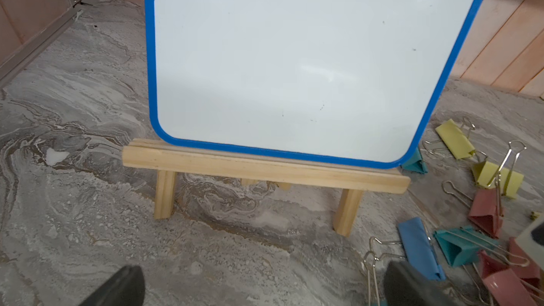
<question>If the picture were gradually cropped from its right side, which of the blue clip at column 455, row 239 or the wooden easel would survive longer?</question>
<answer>The wooden easel</answer>
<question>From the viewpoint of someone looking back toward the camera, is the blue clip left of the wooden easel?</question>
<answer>Yes</answer>
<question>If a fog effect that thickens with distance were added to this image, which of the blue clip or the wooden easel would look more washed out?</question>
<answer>The blue clip</answer>
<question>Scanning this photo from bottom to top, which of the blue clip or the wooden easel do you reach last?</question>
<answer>The wooden easel</answer>
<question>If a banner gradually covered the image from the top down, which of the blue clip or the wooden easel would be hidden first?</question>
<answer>The wooden easel</answer>
